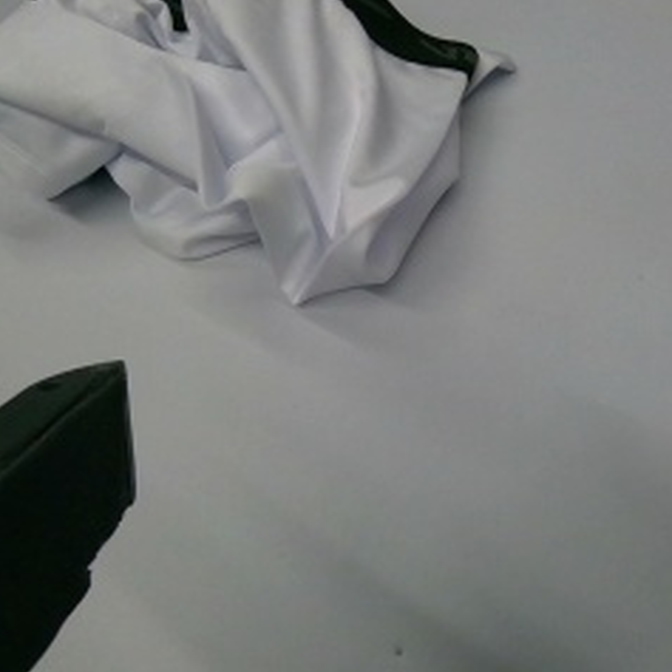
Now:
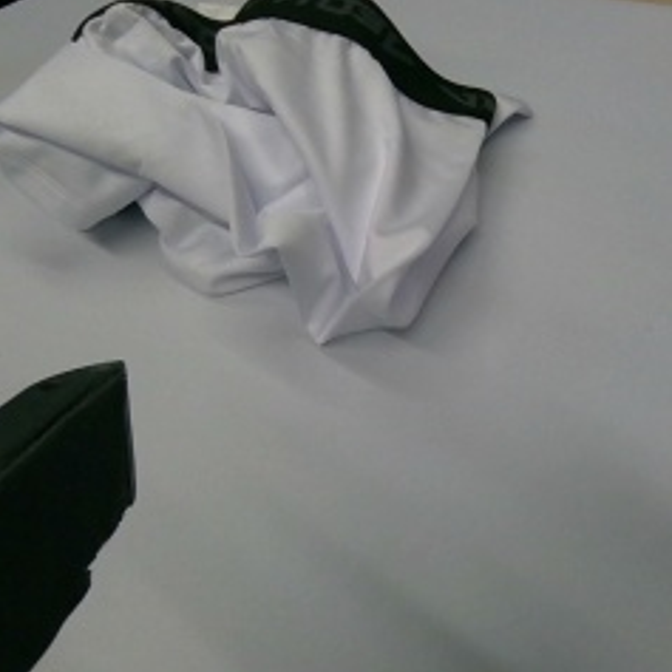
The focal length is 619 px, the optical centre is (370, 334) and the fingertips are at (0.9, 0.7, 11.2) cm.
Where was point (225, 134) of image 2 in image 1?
[192, 89]
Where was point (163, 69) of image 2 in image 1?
[127, 25]
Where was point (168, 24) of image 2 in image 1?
out of view
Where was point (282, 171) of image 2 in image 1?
[252, 126]
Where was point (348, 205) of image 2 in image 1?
[321, 157]
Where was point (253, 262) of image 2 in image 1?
[225, 222]
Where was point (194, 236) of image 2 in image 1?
[165, 200]
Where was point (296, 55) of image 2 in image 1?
[264, 4]
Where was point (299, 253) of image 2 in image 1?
[271, 209]
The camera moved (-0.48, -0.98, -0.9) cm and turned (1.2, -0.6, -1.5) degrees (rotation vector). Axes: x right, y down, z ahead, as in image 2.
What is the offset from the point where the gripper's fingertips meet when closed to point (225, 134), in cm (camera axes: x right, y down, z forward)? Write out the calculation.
In image 1: (192, 89)
Lens distortion: small
Corrected for the turn = (192, 89) rotated by (-1.2, 0.6, 1.5) degrees = (207, 100)
Disparity in y = 100 - 134 = -34 px
Pixels from centre = 100 - 334 = -234 px
Depth = (focal length * move down - pixels from centre * move ahead) / disparity = (619 * (-0.98) - (-234) * (-0.9)) / (-34) = (-606.62 - 210.6) / (-34) = -817.22 / (-34) = 24.0 cm
Right of the camera = (x - centre x) * depth / focal length = (225 - 370) * 24.0 / 619 = -5.6 cm
Down from the camera = (y - centre y) * depth / focal length = (134 - 334) * 24.0 / 619 = -7.8 cm
From the fingertips = (right, down, depth) - fingertips = (-5.6, -7.8, 24.0) - (0.9, 0.7, 11.2) = (-6.5, -8.5, 12.8) cm
Between the fingers? no
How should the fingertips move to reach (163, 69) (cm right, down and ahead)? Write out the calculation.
In image 1: (127, 25)
Lens distortion: small
Corrected for the turn = (127, 25) rotated by (-1.2, 0.6, 1.5) degrees = (145, 36)
Disparity in y = 36 - 69 = -33 px
Pixels from centre = 36 - 334 = -298 px
Depth = (focal length * move down - pixels from centre * move ahead) / disparity = (619 * (-0.98) - (-298) * (-0.9)) / (-33) = (-606.62 - 268.2) / (-33) = -874.82 / (-33) = 26.5 cm
Right of the camera = (x - centre x) * depth / focal length = (163 - 370) * 26.5 / 619 = -8.9 cm
Down from the camera = (y - centre y) * depth / focal length = (69 - 334) * 26.5 / 619 = -11.3 cm
From the fingertips = (right, down, depth) - fingertips = (-8.9, -11.3, 26.5) - (0.9, 0.7, 11.2) = (-9.8, -12.0, 15.3) cm
Between the fingers? no
